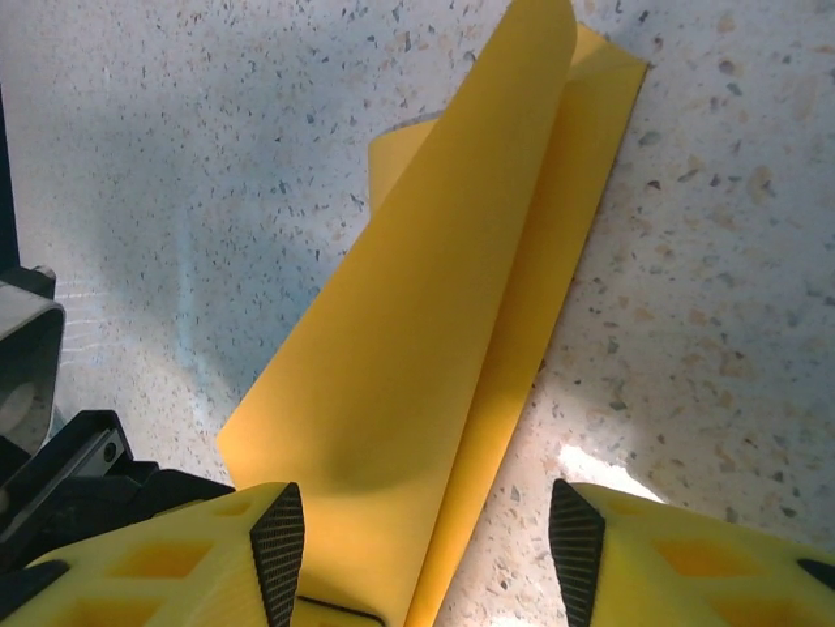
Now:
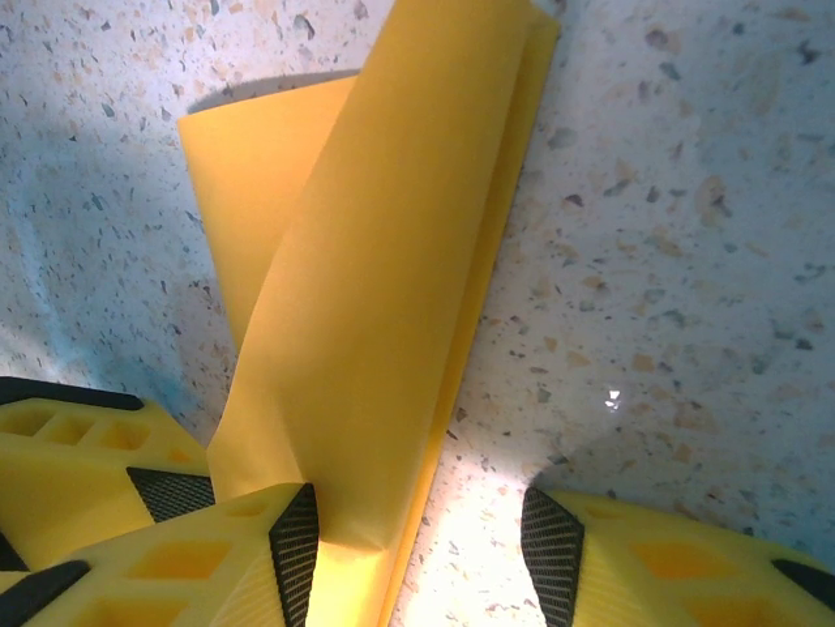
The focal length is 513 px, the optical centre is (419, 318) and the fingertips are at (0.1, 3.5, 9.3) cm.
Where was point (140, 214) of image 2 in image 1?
[313, 197]
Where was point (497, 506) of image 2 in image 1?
[560, 451]
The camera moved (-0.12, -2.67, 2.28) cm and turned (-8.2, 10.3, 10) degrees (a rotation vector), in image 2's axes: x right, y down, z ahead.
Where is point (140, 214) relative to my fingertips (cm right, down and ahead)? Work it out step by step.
Match in image 1: (313, 197)
Lens distortion: small
With the camera's turn undone = (313, 197) rotated by (8.2, -10.3, -10) degrees = (176, 138)
Shift in y = 138 - 214 = -76 px
Pixels from centre = 138 - 318 = -180 px
Depth = (focal length * move down - pixels from centre * move ahead) / shift = (513 * (-2.67) - (-180) * 2.28) / (-76) = (-1369.71 - (-410.4)) / (-76) = -959.31 / (-76) = 12.6 cm
Right of the camera = (x - centre x) * depth / focal length = (140 - 419) * 12.6 / 513 = -6.9 cm
Down from the camera = (y - centre y) * depth / focal length = (214 - 318) * 12.6 / 513 = -2.6 cm
From the fingertips = (right, down, depth) - fingertips = (-6.9, -2.6, 12.6) - (0.1, 3.5, 9.3) = (-7.0, -6.1, 3.3) cm
Between the fingers? no
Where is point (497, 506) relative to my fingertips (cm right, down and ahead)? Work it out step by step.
Match in image 1: (560, 451)
Lens distortion: small
With the camera's turn undone = (560, 451) rotated by (8.2, -10.3, -10) degrees = (476, 355)
Shift in y = 355 - 506 = -151 px
Pixels from centre = 355 - 318 = 37 px
Depth = (focal length * move down - pixels from centre * move ahead) / shift = (513 * (-2.67) - 37 * 2.28) / (-151) = (-1369.71 - 84.36) / (-151) = -1454.07 / (-151) = 9.6 cm
Right of the camera = (x - centre x) * depth / focal length = (497 - 419) * 9.6 / 513 = 1.5 cm
Down from the camera = (y - centre y) * depth / focal length = (506 - 318) * 9.6 / 513 = 3.5 cm
From the fingertips = (right, down, depth) - fingertips = (1.5, 3.5, 9.6) - (0.1, 3.5, 9.3) = (1.4, 0.0, 0.3) cm
Between the fingers? yes
